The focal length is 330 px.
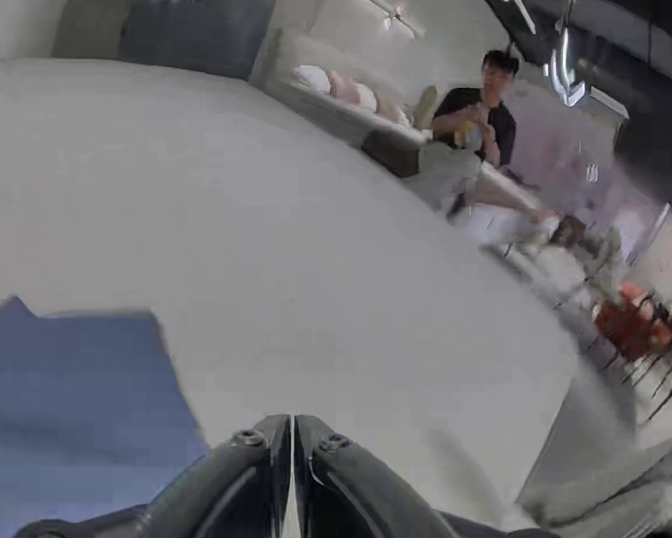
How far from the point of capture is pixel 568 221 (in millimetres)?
5860

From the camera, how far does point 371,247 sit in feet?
1.293

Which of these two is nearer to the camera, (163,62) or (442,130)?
(442,130)

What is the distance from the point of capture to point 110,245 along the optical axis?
0.203 m

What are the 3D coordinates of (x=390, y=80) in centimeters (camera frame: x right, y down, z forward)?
(68.2, -220.6, 347.7)

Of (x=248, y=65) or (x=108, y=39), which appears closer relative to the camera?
(x=108, y=39)

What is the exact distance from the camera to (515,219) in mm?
2388

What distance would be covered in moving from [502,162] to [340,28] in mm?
2332

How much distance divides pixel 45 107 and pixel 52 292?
441 mm

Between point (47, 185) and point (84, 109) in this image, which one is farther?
point (84, 109)

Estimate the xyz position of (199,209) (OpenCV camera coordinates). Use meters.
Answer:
(-0.129, -0.058, 0.293)

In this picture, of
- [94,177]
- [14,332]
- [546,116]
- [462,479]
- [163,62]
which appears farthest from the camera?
[546,116]

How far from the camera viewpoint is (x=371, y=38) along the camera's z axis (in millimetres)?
3042

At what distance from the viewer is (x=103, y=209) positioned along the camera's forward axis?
0.229 m

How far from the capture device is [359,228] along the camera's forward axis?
16.75 inches

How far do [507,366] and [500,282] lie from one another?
244 mm

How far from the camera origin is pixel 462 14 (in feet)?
11.207

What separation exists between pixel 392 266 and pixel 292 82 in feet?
8.982

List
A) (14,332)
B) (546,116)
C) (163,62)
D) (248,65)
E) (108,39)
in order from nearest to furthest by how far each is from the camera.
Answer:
(14,332)
(108,39)
(163,62)
(248,65)
(546,116)

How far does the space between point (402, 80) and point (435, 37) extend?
797 millimetres

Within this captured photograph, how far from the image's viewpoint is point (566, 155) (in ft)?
17.843

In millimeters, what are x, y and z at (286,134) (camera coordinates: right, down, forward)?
(-105, -300, 690)

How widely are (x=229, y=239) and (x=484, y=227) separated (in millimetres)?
2098
